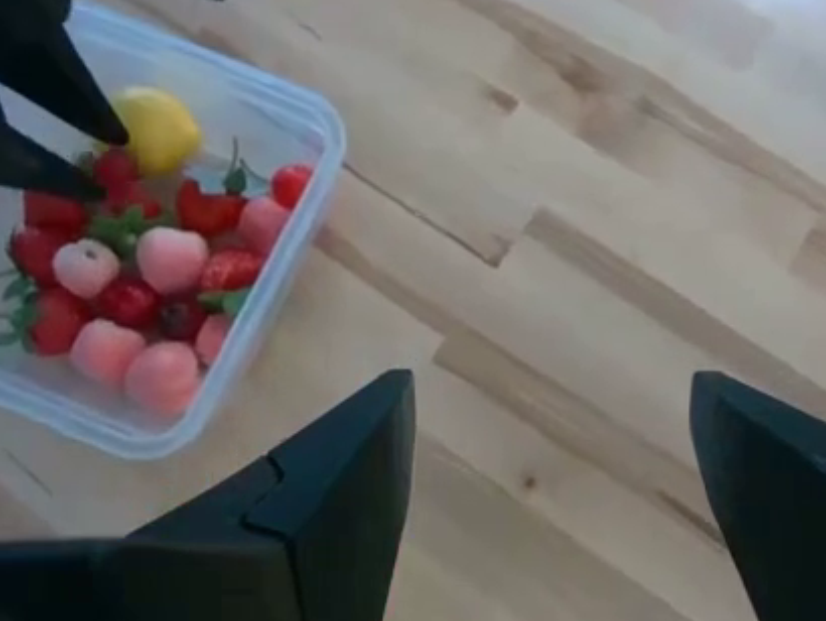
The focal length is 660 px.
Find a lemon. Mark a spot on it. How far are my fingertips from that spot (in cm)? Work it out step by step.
Where the fingertips would meet: at (573, 397), depth ≈ 10.9 cm
Lemon: at (160, 123), depth ≈ 31.5 cm
Ahead = object depth − fingertip depth = 31.5 − 10.9 = 20.6 cm
Right of the fingertips ≈ -17.9 cm
Down from the fingertips ≈ -9.6 cm
Total distance = √(ahead² + right² + down²) = √(20.6² + (-17.9)² + (-9.6)²) = 28.9 cm
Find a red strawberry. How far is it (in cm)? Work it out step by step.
Pixel: (129, 299)
Opposite edges: (95, 302), (158, 302)
Span in the image = 158 − 95 = 63 px
Real span ≈ 2.8 cm
Distance = focal length × real span ÷ span in the image = 660 × 2.8 ÷ 63 = 29.3 cm
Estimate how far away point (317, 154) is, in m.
0.345
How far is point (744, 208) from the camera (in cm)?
35.6
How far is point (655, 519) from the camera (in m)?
0.313
